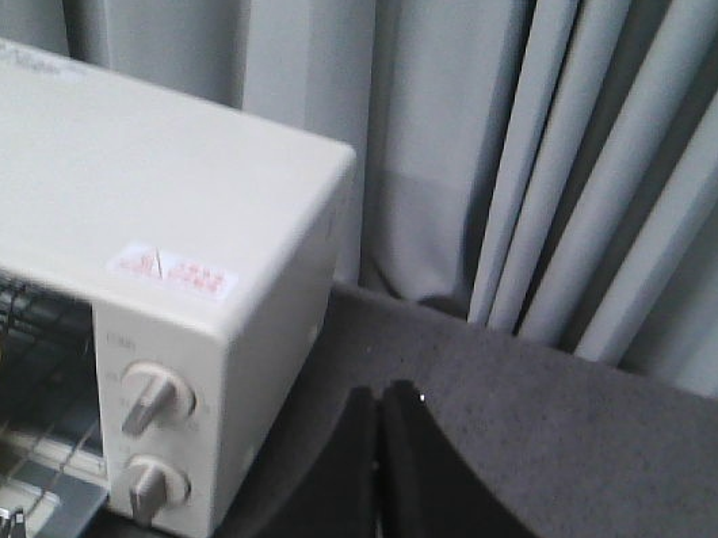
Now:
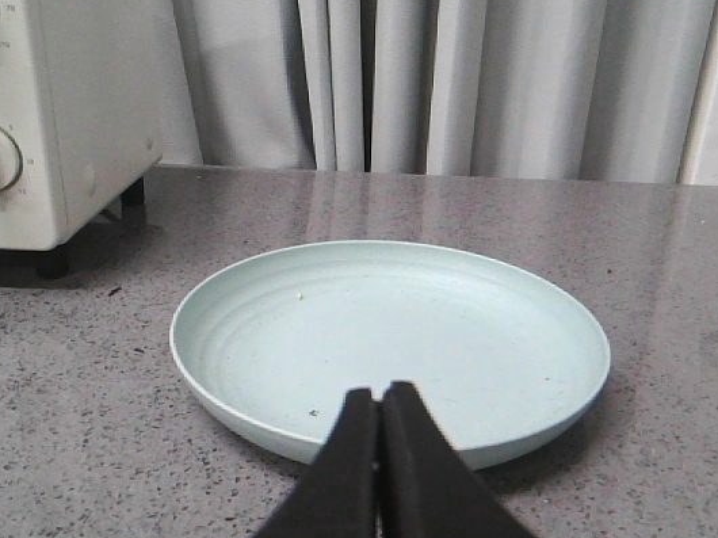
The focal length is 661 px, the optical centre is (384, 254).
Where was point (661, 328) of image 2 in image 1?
out of view
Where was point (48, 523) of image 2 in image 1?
out of view
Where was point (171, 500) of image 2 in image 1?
out of view
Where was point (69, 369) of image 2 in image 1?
out of view
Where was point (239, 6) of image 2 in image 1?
[435, 147]
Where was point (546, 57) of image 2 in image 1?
out of view
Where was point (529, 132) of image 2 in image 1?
[708, 339]
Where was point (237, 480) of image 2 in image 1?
out of view
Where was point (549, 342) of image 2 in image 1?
out of view
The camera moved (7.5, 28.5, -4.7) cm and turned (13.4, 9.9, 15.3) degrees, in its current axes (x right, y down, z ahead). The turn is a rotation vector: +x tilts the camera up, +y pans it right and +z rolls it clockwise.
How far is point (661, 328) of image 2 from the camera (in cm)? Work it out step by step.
In image 1: out of view, so can't triangulate
Depth ≈ 37.9 cm
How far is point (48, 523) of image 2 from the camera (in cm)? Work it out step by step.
In image 1: out of view, so can't triangulate
Depth ≈ 22.2 cm
